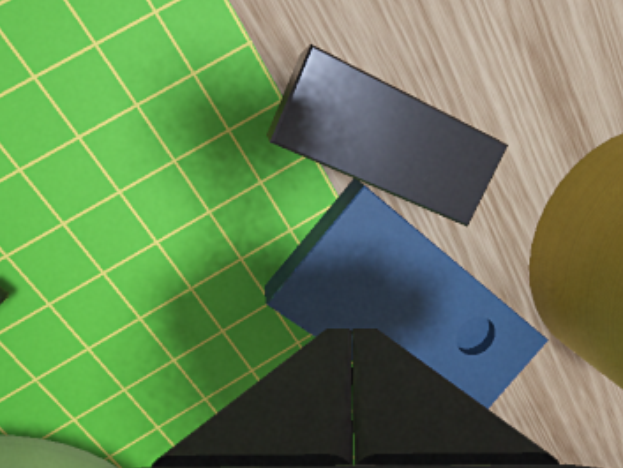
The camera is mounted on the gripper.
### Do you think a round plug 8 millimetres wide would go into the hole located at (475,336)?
yes

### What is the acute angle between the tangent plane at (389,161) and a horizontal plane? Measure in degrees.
0°

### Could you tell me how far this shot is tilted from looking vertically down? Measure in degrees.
19°

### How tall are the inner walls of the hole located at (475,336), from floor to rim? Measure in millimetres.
4 millimetres

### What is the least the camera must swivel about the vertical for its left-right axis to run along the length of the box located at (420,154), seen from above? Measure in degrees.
23°

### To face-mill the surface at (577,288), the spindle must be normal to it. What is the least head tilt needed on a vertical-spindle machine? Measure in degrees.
90°

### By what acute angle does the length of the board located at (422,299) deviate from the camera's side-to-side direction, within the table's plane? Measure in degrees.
40°

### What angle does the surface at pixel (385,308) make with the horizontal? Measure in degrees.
0°

